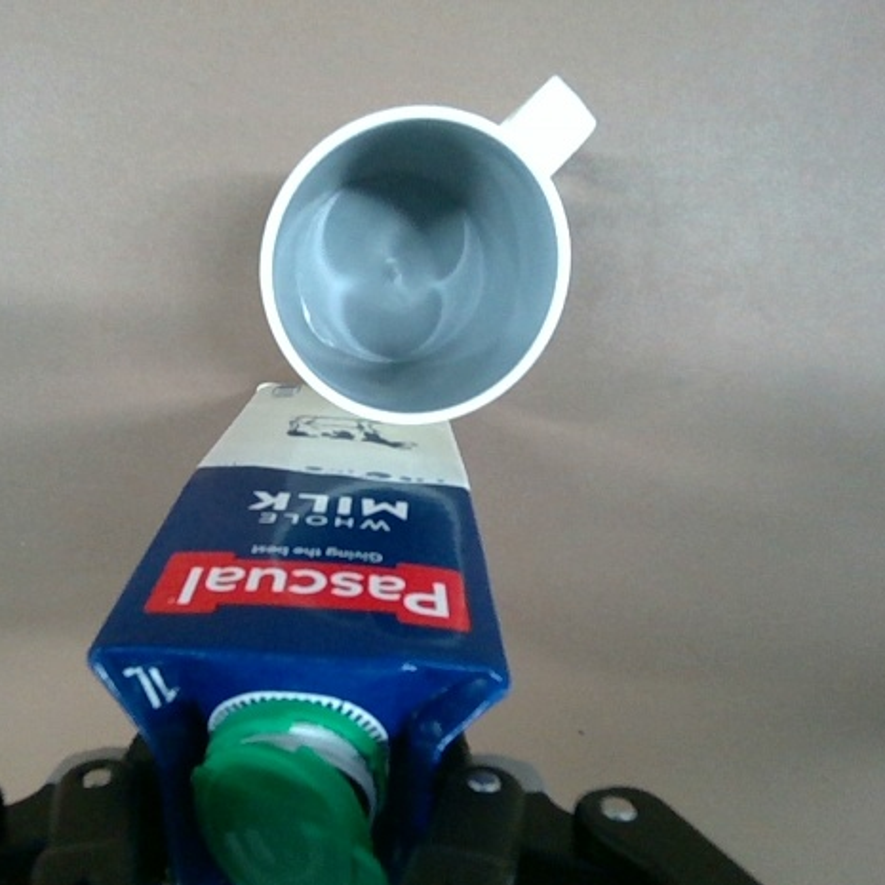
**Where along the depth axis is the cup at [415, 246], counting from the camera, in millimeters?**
Roughly 276mm.

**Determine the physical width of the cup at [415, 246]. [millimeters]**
About 79mm, judging by the image.

